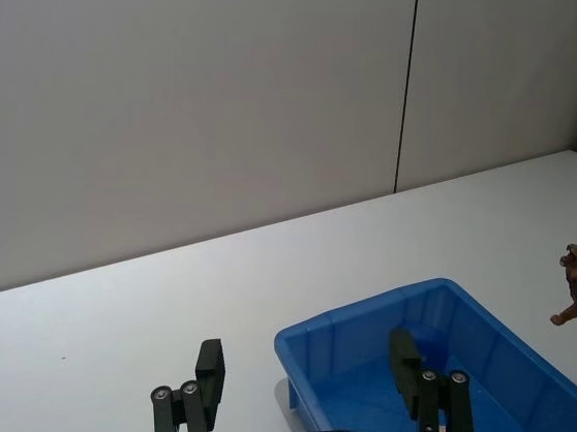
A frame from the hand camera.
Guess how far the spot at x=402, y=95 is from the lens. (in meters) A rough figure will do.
Approximately 0.60 m.

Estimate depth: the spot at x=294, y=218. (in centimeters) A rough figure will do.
Approximately 62 cm.

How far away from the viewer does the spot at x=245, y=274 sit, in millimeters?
Approximately 501 mm.

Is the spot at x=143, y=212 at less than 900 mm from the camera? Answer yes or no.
Yes.

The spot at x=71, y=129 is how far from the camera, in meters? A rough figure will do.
Approximately 0.43 m.

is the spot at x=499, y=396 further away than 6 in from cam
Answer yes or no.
Yes.

